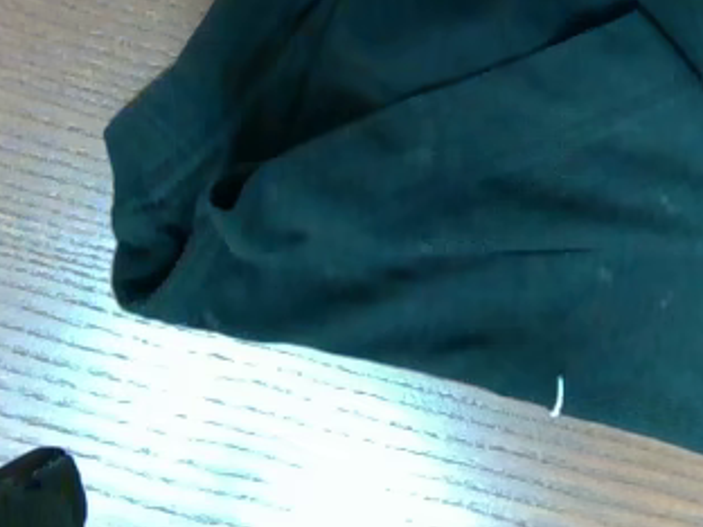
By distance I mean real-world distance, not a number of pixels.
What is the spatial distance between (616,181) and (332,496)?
12.8 cm

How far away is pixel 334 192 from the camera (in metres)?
0.20

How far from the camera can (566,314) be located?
0.701 ft

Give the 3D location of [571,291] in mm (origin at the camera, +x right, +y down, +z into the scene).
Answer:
(65, 8, 212)

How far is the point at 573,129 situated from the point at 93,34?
0.13m

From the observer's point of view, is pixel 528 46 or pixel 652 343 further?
pixel 652 343

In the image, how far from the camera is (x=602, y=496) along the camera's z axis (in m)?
0.23

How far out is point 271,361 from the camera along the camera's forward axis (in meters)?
0.22

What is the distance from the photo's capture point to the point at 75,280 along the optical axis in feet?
0.68

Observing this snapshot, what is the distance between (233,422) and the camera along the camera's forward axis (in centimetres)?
22.2

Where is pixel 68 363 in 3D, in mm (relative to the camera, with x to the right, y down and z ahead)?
(-78, 28, 215)

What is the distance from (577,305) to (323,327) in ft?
0.25

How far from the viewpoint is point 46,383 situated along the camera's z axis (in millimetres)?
217

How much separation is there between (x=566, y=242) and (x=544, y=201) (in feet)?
0.05

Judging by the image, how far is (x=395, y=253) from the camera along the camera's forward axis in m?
0.20

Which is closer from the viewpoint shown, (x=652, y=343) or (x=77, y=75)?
(x=77, y=75)

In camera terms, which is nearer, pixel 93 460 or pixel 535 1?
pixel 535 1

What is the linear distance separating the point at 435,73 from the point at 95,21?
0.290 ft

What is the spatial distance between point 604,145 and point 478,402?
0.280 ft

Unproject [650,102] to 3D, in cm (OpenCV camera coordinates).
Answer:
(8.4, -4.5, 19.7)

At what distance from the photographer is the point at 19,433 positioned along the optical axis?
0.724 ft
